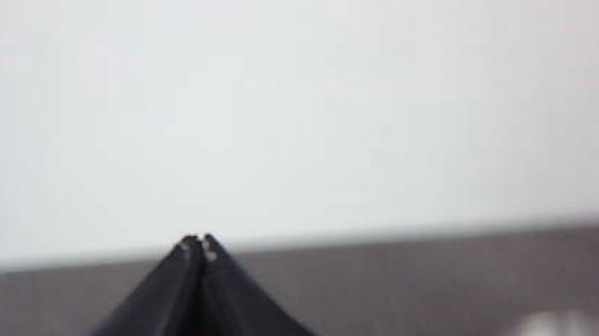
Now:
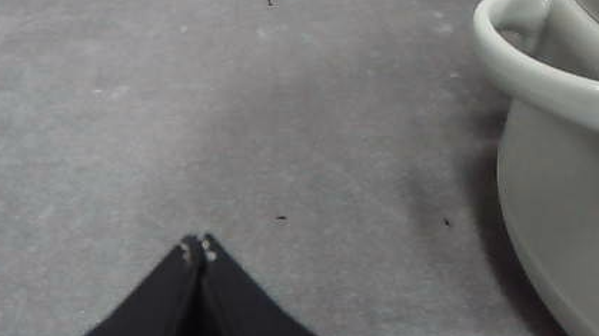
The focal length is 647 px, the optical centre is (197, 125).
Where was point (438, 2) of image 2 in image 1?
out of view
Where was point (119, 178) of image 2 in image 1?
out of view
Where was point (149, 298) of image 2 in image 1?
on the gripper
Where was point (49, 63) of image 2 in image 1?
out of view
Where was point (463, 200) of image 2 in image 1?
out of view
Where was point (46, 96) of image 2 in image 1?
out of view
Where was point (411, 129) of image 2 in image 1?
out of view
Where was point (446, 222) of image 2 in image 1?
out of view
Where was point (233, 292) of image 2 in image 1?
on the gripper
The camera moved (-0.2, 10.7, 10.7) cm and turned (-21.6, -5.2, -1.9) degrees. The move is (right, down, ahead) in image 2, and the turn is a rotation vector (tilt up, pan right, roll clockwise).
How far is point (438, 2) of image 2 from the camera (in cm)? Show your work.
In image 1: out of view, so can't triangulate
Estimated depth ≈ 48.3 cm
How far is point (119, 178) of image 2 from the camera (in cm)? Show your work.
In image 1: out of view, so can't triangulate
Estimated depth ≈ 33.9 cm
